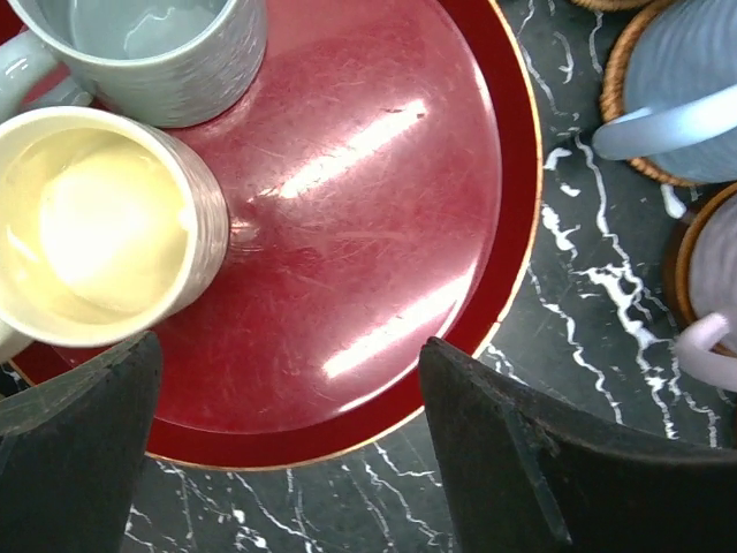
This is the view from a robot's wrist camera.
<question>Which way, right or left, should a helper shove the light blue cup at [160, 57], as seen by the camera, so the gap between it and the gripper shrinks?</question>
<answer>Right.</answer>
<question>Measuring x from the photo's centre, increasing to the right, is the light blue cup's horizontal error negative or positive?</question>
<answer>Negative.</answer>
